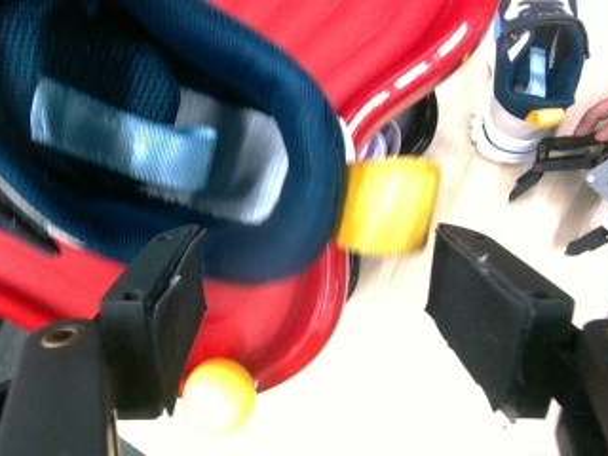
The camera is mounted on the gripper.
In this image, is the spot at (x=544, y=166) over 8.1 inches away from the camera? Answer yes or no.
Yes
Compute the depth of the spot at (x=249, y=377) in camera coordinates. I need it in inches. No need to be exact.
7 inches
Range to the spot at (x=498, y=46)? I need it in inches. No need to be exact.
17 inches
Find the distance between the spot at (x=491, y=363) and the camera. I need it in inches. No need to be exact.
3 inches
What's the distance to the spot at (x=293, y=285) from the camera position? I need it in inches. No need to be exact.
8 inches
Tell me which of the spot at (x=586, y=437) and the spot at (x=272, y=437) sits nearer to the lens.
The spot at (x=586, y=437)
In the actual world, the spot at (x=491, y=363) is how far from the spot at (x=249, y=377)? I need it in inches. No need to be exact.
5 inches
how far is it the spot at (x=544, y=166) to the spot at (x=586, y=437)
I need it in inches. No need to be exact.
17 inches
